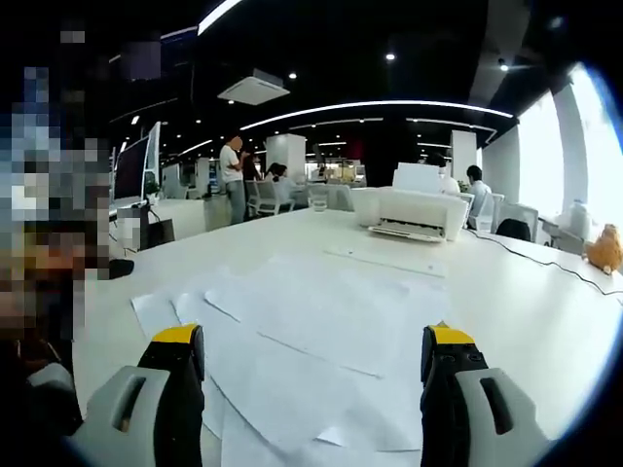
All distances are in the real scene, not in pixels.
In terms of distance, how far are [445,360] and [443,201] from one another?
63.7cm

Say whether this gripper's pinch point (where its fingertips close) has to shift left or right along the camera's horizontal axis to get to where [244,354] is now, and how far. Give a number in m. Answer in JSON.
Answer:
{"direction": "left", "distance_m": 0.085}

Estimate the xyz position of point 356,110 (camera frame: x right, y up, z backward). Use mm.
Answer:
(1088, 3075, -4230)

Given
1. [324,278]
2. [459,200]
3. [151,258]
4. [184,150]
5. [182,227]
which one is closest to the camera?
[324,278]

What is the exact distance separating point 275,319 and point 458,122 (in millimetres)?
5712

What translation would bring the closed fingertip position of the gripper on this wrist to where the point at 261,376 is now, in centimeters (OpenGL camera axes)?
(-6.1, -8.2, -3.4)

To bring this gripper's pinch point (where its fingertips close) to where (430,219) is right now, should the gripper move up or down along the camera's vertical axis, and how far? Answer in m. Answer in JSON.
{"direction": "up", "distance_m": 0.114}

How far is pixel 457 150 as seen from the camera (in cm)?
405.0

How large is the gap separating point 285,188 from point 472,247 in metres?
2.914

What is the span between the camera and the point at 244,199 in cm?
304.9

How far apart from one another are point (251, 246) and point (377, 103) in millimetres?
4132

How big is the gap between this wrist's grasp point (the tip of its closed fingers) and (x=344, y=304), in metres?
0.172

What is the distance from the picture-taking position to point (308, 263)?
438 millimetres

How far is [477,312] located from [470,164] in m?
5.747

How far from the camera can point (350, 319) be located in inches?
10.00

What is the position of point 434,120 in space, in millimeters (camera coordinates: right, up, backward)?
(3004, 2848, -3749)

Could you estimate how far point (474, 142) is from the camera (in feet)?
12.161

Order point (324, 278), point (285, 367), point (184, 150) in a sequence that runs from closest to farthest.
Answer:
point (285, 367) → point (324, 278) → point (184, 150)

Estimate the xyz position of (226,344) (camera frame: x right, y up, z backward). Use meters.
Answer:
(-0.100, -0.127, -0.198)

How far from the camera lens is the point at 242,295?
306 millimetres

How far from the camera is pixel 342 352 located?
0.196 m

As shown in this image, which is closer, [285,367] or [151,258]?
[285,367]

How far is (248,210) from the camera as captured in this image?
342.4cm

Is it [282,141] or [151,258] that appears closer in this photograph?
[151,258]

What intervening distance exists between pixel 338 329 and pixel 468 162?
5.892m

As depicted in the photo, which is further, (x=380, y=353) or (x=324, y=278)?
(x=324, y=278)

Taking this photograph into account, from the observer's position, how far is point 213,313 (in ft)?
0.827
